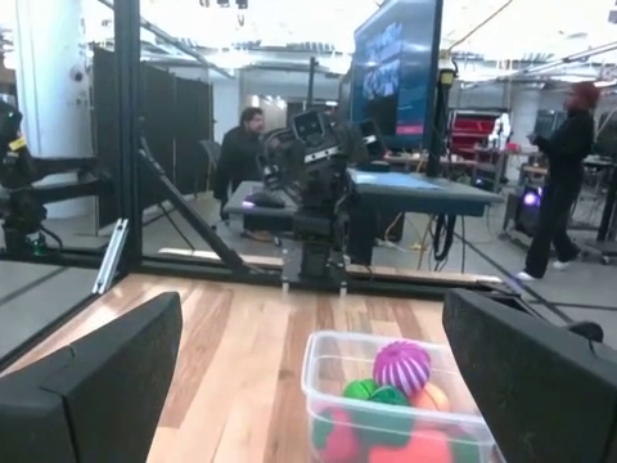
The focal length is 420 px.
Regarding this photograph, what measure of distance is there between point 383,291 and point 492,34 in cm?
490.7

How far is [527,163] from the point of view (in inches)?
183.06

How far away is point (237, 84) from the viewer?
475.8 centimetres

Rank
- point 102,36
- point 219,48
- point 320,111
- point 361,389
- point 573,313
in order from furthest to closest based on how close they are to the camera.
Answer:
point 219,48
point 102,36
point 573,313
point 320,111
point 361,389

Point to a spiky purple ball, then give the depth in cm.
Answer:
(401, 367), 39.6 cm

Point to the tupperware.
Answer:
(395,401)

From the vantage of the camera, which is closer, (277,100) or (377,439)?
(377,439)

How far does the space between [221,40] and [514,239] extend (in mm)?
3871

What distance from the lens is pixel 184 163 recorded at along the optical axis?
4.301 m

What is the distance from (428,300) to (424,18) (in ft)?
2.327

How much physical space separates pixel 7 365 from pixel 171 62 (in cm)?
477.9

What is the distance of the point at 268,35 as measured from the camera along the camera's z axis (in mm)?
4662

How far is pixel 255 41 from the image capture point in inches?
184.07

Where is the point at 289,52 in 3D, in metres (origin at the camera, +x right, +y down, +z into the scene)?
(-0.219, -2.028, 4.738)

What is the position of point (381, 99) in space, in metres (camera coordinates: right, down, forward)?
(0.210, -0.386, 1.249)

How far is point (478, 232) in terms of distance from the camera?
500.7 cm

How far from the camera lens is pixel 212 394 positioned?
462mm

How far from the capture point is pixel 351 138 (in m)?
0.576

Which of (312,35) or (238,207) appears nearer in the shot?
(238,207)
